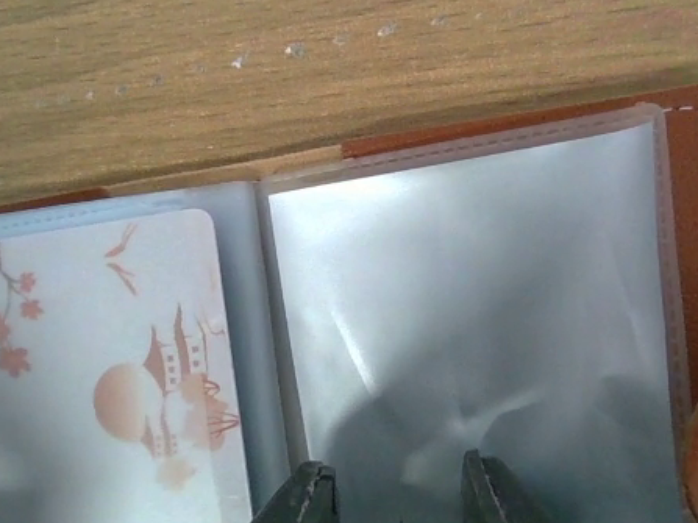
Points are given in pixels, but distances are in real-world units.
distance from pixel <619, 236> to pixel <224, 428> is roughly 64mm
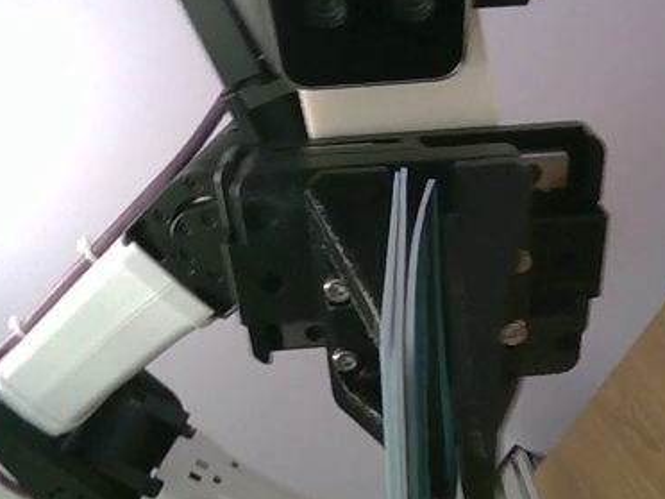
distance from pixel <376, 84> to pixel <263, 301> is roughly 67mm
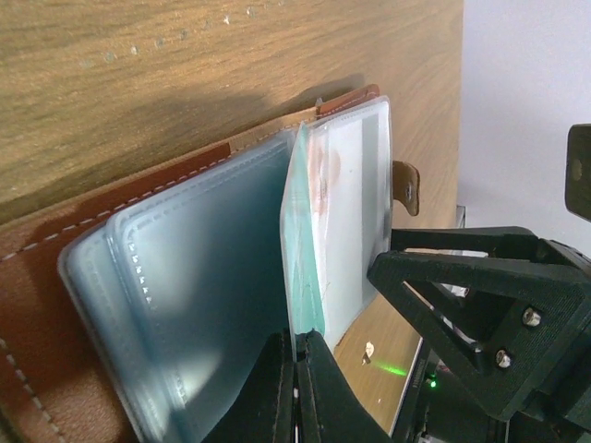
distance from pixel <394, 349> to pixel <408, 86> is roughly 186mm
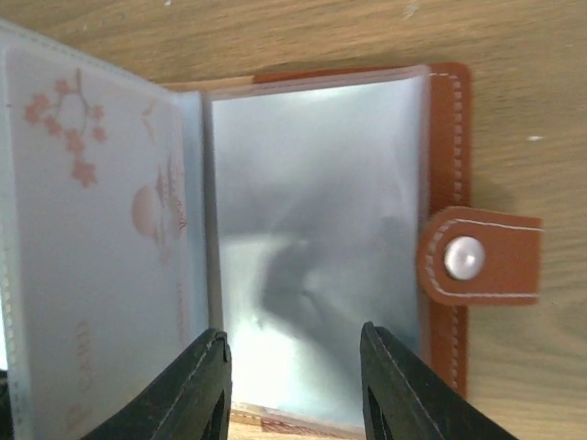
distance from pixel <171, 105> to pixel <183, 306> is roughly 55mm
